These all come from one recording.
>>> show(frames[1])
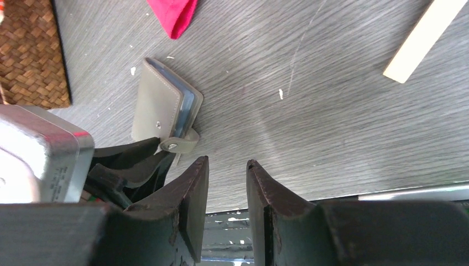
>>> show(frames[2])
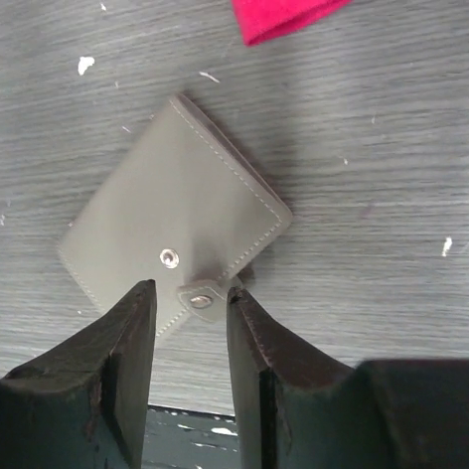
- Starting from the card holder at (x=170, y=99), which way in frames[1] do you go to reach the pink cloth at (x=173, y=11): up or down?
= up
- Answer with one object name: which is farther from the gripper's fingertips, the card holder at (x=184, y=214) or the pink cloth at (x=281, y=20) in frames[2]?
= pink cloth
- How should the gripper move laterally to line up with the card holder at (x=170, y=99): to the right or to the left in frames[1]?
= left
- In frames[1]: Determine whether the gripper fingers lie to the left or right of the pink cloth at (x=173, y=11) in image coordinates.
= right
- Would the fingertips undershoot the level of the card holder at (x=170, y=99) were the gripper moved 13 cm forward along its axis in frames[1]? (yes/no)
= no
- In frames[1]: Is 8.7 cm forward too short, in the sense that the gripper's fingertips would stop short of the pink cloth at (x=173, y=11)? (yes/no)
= yes
